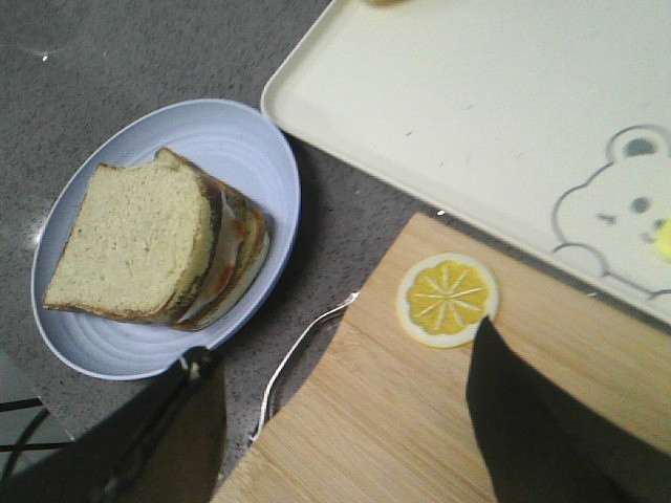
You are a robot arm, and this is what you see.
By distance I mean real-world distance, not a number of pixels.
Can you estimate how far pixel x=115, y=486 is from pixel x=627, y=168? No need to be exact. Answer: 33 centimetres
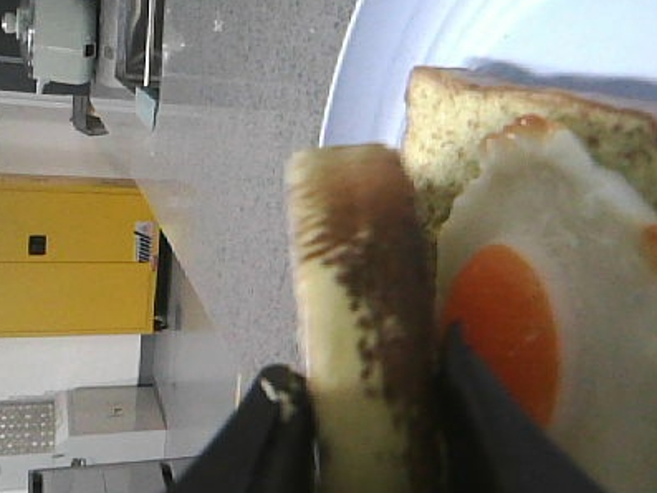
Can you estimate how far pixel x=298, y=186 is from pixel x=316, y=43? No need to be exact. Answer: 26 centimetres
